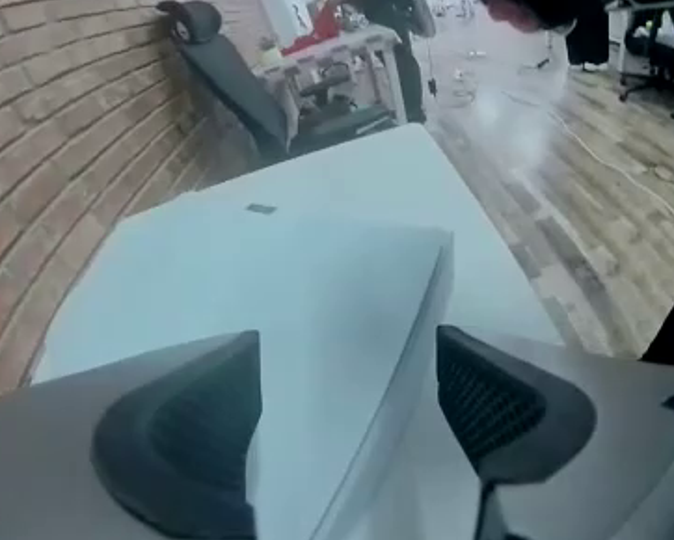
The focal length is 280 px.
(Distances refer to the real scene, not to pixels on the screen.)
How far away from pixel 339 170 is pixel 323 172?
2.5 cm

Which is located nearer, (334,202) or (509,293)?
(509,293)

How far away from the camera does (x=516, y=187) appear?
46.59 inches

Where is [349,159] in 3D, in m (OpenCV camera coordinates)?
(0.016, -0.150, 0.359)

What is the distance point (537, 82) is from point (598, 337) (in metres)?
2.10

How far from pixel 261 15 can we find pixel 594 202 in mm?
2579

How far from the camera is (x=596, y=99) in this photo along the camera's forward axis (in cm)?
128.5

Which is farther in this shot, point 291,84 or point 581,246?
point 291,84

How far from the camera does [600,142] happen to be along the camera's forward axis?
1.11 m

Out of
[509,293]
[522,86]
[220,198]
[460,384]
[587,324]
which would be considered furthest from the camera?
[522,86]

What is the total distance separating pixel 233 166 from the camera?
984mm

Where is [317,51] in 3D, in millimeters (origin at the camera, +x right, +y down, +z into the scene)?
(-109, -1039, 1075)

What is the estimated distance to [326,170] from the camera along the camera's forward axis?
358mm

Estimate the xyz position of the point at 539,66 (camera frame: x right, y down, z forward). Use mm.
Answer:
(1891, -1763, 1743)

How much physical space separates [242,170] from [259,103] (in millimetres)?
294

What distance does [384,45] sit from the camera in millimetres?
1022

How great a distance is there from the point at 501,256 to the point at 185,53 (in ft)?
2.72

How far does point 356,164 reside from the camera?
1.133ft

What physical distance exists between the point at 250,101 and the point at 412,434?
36.48 inches

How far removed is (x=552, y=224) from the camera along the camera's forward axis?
3.320ft

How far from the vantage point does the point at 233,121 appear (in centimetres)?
101.7

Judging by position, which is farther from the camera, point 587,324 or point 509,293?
point 587,324

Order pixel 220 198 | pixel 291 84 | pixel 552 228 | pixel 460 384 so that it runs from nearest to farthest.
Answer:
pixel 460 384
pixel 220 198
pixel 552 228
pixel 291 84
